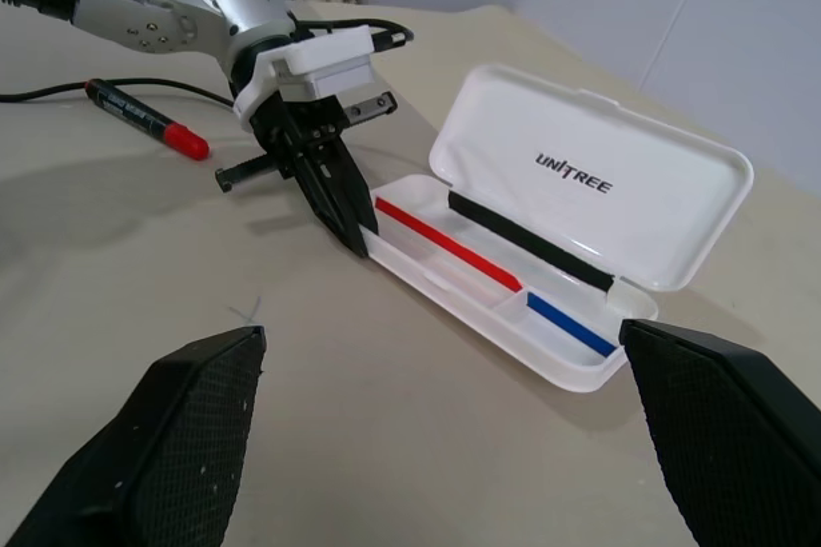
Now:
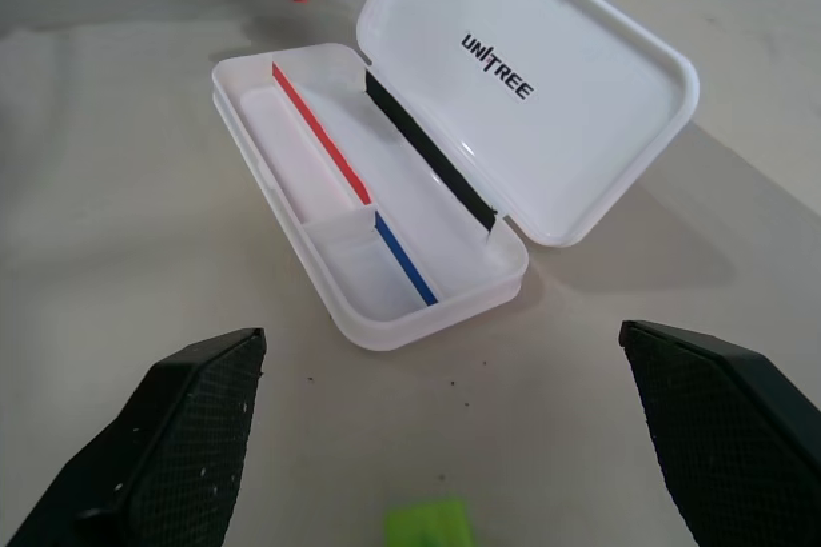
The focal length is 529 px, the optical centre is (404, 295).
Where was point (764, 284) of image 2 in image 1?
hidden
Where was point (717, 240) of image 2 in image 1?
hidden
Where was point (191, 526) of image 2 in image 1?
on the gripper
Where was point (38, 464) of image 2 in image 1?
out of view
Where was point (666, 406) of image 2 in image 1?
on the gripper
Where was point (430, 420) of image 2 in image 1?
out of view
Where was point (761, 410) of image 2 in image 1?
on the gripper
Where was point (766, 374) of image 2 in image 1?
on the gripper
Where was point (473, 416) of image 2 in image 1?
out of view
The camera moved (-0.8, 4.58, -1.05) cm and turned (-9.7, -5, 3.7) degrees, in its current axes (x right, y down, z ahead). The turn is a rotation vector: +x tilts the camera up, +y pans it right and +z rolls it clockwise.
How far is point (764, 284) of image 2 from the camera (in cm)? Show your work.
Same point in image 1: hidden, so can't triangulate
Depth by eye ≈ 24.8 cm
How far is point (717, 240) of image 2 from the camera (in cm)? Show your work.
Same point in image 1: hidden, so can't triangulate
Depth by eye ≈ 26.4 cm
